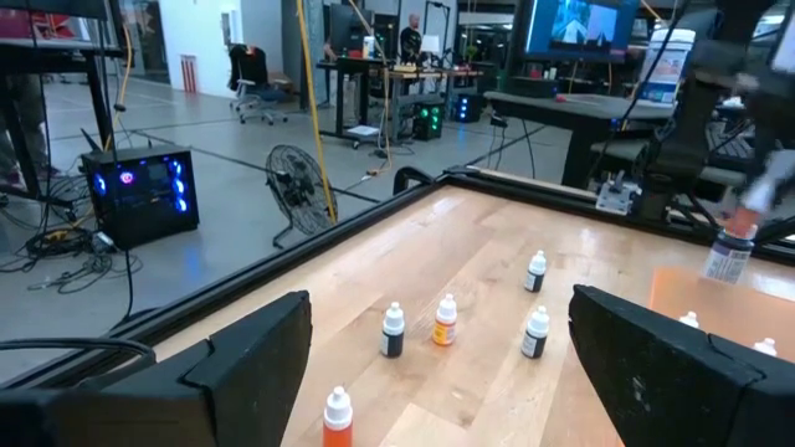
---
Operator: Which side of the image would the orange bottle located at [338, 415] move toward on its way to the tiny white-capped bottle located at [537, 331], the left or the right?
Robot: right
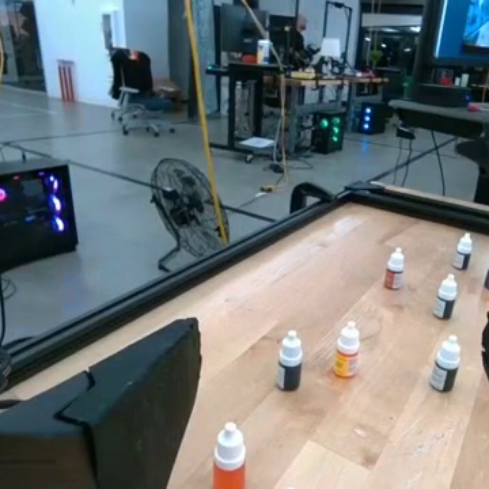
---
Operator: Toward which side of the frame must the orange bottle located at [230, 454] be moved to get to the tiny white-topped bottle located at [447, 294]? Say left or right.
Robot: right
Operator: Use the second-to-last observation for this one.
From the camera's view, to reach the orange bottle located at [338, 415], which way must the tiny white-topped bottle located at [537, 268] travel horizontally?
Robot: left
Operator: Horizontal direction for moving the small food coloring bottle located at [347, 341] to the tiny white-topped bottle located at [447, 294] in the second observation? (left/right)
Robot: right
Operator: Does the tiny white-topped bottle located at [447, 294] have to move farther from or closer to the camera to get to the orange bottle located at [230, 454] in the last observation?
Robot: closer
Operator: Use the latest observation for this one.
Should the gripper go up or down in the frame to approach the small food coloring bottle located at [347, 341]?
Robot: down
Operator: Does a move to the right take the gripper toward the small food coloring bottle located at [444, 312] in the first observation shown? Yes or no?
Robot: yes
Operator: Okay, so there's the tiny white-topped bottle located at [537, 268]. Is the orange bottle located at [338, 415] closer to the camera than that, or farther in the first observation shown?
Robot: closer
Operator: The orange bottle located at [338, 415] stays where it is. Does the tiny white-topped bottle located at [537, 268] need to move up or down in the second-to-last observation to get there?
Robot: down
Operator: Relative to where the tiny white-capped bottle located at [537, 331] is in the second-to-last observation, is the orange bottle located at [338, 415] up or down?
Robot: down
